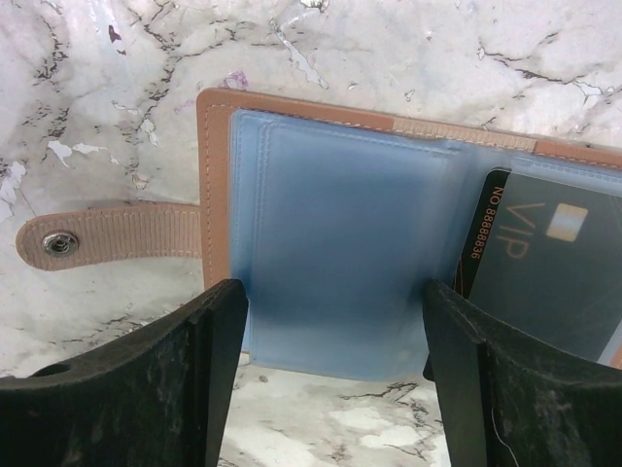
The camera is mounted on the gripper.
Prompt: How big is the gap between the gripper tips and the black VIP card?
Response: 0.078 m

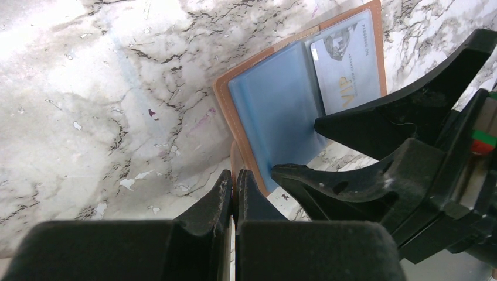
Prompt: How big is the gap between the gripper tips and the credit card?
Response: 0.137 m

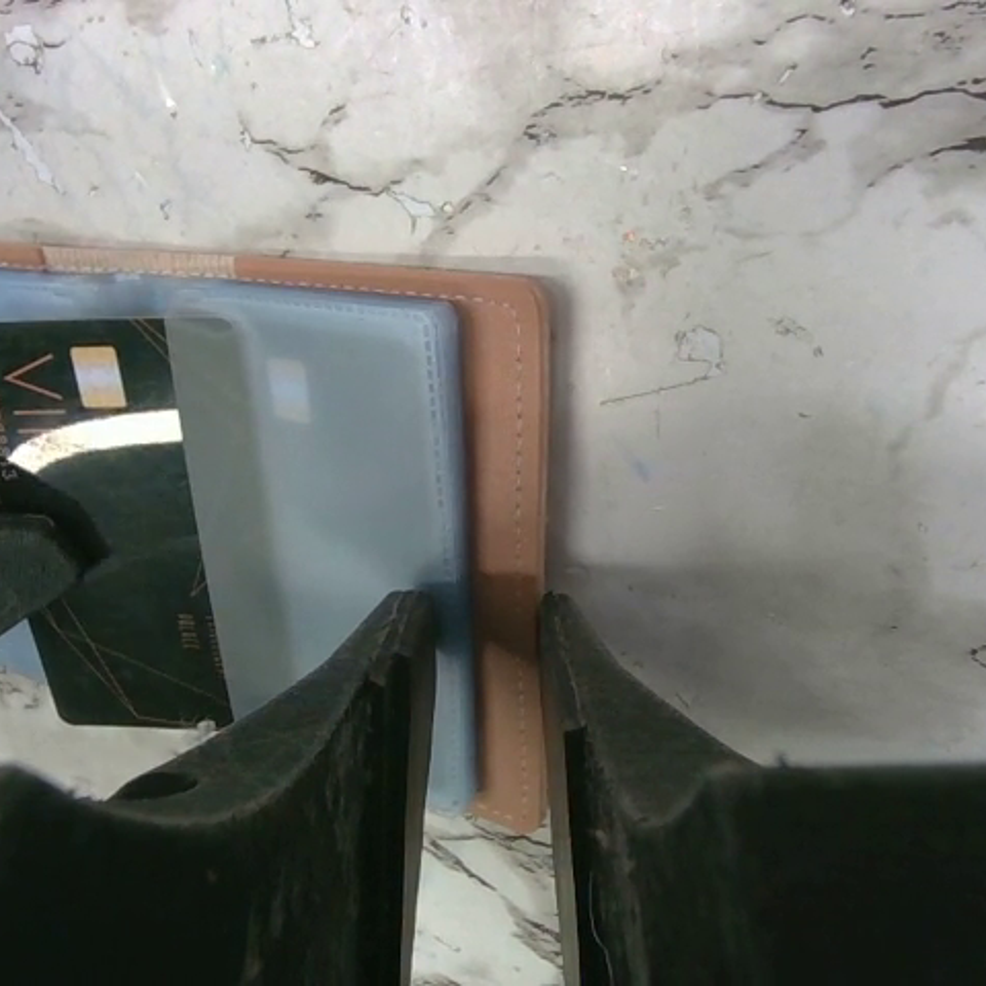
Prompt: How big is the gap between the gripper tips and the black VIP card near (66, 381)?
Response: 0.087 m

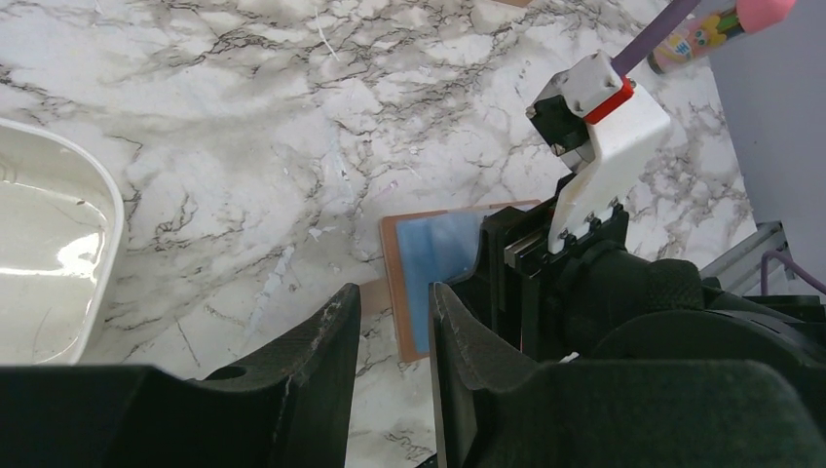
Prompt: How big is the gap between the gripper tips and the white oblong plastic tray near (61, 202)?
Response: 0.186 m

